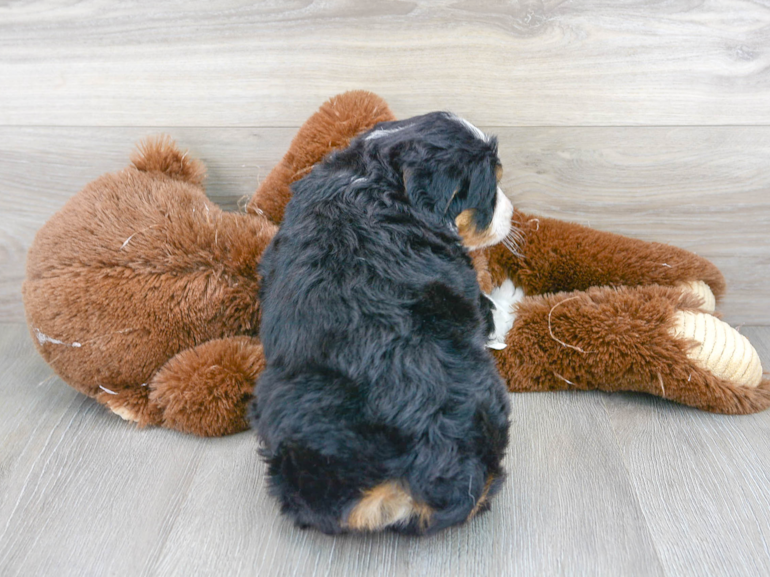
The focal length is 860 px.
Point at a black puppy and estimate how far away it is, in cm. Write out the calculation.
Pixel: (385, 335)
Edge pixels: (367, 530), (409, 119)
Span in pixels = sqrt((409 - 367)^2 + (530 - 119)^2) = 413 px
Physical span ≈ 28.2 cm
Distance = focal length * physical span / span in pixels = 860 * 28.2 / 413 = 58.7 cm
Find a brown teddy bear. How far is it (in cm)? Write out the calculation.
Pixel: (202, 313)
Edge pixels: (28, 271), (748, 343)
Span in pixels = sqrt((748 - 28)^2 + (343 - 271)^2) = 724 px
Physical span ≈ 60.3 cm
Distance = focal length * physical span / span in pixels = 860 * 60.3 / 724 = 71.6 cm
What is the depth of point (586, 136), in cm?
80.4
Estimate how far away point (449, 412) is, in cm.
57.4
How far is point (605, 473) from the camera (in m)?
0.664
